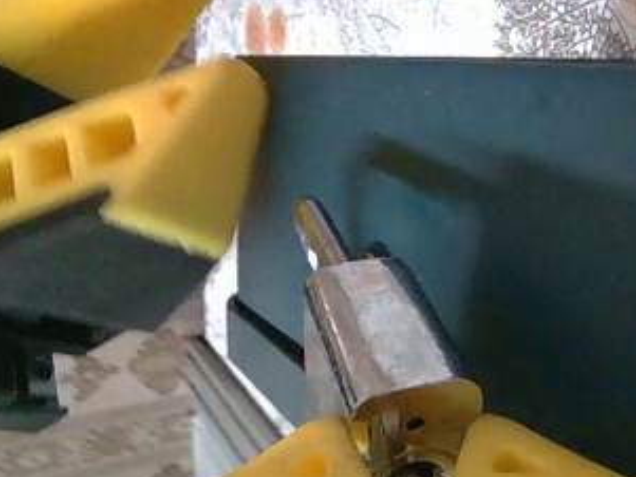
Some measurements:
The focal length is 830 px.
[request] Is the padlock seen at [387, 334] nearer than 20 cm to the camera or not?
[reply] yep
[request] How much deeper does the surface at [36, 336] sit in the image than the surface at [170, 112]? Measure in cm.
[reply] 3.7
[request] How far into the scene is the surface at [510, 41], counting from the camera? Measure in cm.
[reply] 29.5
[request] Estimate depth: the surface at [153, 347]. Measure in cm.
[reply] 80.6
